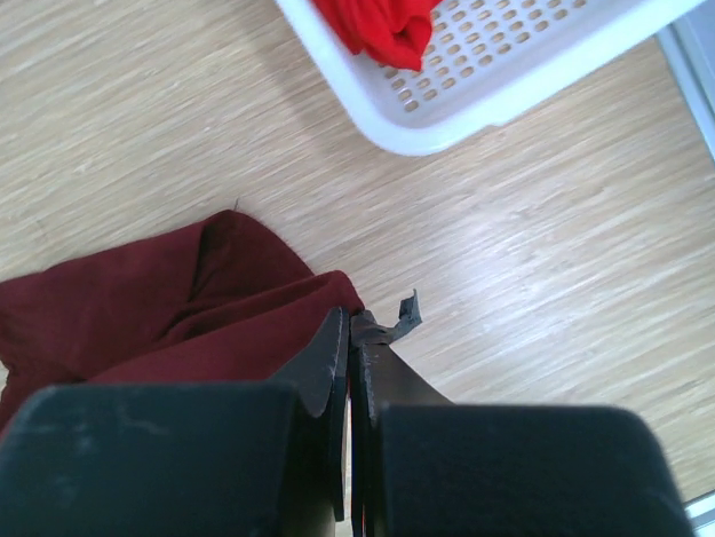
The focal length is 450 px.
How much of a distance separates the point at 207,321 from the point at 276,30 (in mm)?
224

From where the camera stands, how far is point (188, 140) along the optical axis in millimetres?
341

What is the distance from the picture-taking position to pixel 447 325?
1.119ft

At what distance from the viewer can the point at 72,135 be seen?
0.344 meters

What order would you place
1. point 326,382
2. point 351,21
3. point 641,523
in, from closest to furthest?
1. point 641,523
2. point 326,382
3. point 351,21

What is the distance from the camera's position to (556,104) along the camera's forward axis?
1.094 ft

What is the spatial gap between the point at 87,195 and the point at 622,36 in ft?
1.219

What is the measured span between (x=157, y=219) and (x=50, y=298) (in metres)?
0.100

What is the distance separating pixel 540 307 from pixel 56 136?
395mm

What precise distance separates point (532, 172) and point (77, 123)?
0.351 m

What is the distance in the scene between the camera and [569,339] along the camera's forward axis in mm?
339

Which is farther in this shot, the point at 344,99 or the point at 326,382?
the point at 344,99

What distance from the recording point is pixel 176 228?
344mm

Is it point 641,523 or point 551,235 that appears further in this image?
point 551,235

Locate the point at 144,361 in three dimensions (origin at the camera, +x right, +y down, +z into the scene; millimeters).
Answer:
(-155, 68, 326)

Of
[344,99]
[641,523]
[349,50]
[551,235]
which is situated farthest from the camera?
[551,235]

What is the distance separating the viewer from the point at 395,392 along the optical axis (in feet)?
0.272

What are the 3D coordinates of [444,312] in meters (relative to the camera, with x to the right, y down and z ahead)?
(0.066, 0.033, 0.341)

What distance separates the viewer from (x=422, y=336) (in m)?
0.342

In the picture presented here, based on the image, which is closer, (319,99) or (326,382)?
(326,382)

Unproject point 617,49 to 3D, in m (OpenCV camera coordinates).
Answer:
(0.135, -0.114, 0.230)

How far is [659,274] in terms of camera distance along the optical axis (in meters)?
0.335

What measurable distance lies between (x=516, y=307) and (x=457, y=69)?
183 mm
